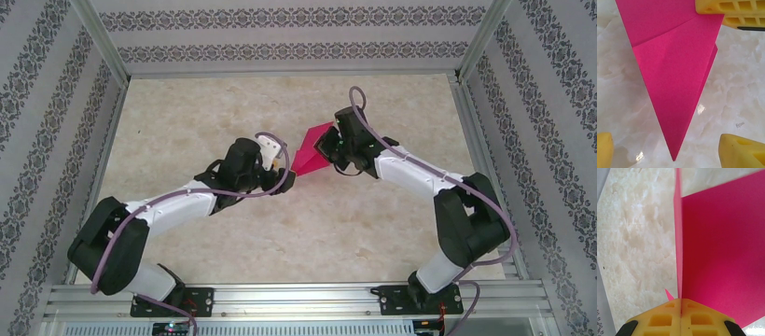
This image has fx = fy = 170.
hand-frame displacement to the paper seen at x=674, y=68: Right by 6 millimetres, up by 22 millimetres, forward by 50 millimetres.
